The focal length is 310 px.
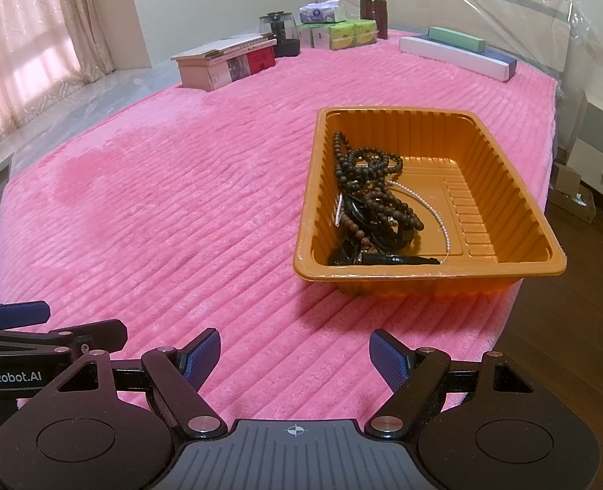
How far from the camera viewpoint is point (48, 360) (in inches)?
3.18

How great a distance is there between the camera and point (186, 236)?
1.028 feet

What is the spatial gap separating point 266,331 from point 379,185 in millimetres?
191

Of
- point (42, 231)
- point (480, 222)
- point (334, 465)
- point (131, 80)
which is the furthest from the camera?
point (131, 80)

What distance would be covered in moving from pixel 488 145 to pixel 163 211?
0.382m

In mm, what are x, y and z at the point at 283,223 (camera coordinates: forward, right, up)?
(312, -18, 21)

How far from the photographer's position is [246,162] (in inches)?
15.61

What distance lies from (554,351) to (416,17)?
1709mm

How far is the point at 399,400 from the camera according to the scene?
0.221 ft

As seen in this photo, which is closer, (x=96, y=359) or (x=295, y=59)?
(x=96, y=359)

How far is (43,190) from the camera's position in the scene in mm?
451

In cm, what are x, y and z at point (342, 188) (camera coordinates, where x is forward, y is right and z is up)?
(30.9, 4.1, 5.6)

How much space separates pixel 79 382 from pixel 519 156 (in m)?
0.530

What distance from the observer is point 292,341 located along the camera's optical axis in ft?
0.723

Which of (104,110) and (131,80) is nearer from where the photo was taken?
(104,110)

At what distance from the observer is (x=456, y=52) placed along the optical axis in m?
0.705

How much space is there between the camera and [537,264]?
177 millimetres
